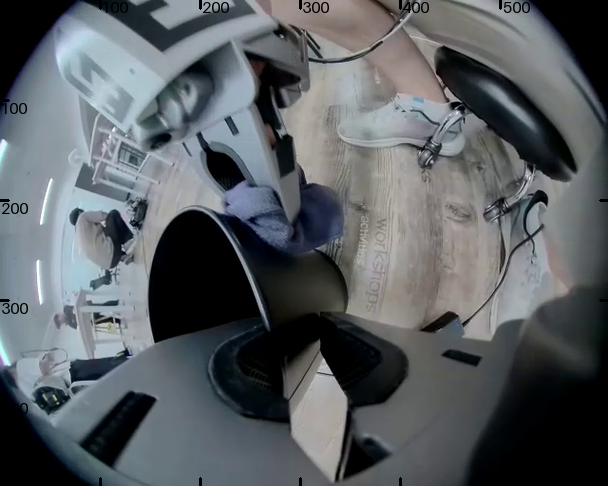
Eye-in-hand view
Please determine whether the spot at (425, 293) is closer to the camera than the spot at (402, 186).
yep

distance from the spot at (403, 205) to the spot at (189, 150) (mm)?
350 mm

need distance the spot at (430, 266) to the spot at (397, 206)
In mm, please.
139 mm

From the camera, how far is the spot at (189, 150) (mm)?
87 mm

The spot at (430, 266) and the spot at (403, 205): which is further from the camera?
the spot at (403, 205)

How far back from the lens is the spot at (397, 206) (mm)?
268 mm

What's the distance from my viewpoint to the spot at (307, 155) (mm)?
375 mm

